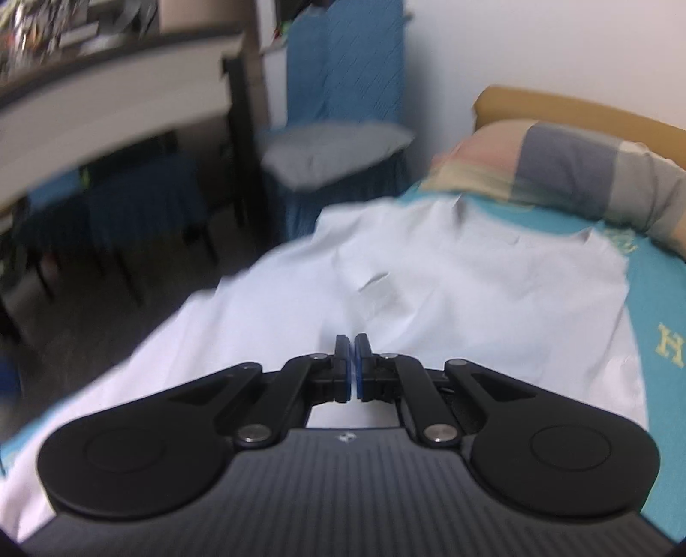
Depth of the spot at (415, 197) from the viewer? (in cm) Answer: 50.4 cm
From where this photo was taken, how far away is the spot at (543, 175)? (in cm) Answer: 41.2 cm
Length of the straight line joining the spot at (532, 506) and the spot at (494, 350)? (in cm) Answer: 18.7 cm
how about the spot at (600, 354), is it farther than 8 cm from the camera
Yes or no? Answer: yes
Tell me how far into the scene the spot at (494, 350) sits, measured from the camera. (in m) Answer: 0.204 m
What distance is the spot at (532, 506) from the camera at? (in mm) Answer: 34 mm
